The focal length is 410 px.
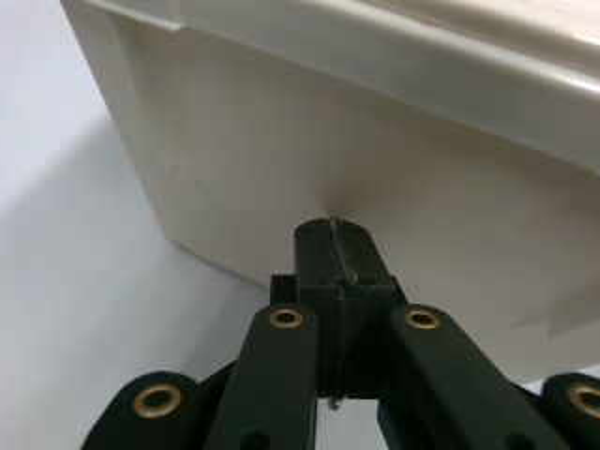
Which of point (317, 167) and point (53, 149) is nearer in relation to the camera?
point (317, 167)

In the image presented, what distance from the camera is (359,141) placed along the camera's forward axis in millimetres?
102

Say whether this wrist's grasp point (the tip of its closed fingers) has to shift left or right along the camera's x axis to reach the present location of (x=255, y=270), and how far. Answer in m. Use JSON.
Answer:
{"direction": "left", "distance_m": 0.026}

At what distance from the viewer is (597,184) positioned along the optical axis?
3.32 inches

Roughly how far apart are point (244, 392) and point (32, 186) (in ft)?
0.591

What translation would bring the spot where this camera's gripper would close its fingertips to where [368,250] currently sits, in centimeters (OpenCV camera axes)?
(0.8, -0.2, -2.2)

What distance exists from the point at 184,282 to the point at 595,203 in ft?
0.465

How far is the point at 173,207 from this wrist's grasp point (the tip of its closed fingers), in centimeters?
7.4

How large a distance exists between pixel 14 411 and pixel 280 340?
128 millimetres

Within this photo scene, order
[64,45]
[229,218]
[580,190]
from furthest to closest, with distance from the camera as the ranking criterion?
[64,45] > [229,218] > [580,190]

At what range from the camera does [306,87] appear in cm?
7.8

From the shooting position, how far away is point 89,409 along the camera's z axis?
0.142 metres

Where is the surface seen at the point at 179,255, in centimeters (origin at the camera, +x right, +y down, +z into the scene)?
(-5.3, 1.3, 17.6)

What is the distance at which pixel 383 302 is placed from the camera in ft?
0.268

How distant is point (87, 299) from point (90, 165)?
70mm

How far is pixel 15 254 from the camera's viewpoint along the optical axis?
16.9 centimetres

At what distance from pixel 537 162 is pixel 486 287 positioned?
4.4cm

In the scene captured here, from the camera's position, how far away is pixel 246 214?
5.17 inches

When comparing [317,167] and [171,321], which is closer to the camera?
[317,167]

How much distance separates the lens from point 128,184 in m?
0.193

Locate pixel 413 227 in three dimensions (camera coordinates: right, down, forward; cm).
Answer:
(2.6, 0.1, 9.3)

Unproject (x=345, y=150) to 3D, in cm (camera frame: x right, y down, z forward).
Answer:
(1.2, -1.9, 10.6)

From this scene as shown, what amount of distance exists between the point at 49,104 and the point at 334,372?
0.217 metres

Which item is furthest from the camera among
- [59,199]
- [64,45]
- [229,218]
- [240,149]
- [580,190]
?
[64,45]

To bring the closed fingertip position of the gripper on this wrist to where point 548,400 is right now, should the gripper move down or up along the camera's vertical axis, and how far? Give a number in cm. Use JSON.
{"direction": "down", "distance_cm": 1.9}

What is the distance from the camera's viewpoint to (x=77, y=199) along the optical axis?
0.186m
